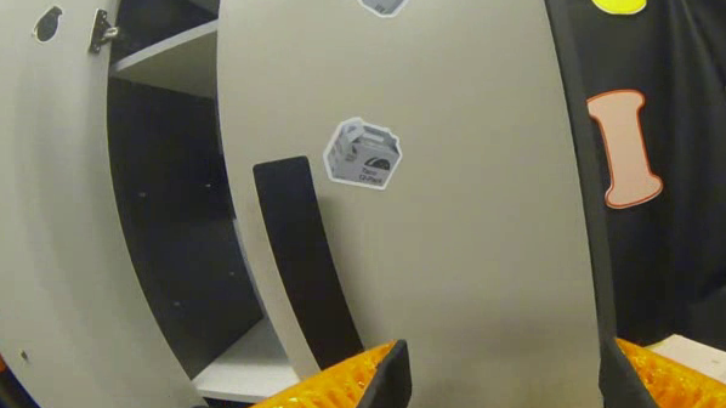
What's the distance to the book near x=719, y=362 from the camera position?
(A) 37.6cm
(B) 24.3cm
(A)
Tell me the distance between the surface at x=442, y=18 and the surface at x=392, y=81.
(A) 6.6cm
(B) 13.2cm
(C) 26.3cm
(A)
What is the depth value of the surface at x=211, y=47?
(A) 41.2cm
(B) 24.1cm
(A)
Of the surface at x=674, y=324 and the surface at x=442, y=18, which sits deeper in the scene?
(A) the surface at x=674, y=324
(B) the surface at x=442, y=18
(A)
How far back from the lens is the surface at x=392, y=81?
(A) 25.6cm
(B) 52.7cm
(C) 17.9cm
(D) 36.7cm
(A)
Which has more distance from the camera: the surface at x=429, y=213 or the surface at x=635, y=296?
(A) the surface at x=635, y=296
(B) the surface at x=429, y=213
(A)
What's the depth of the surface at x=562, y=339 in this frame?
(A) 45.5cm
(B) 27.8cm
(B)
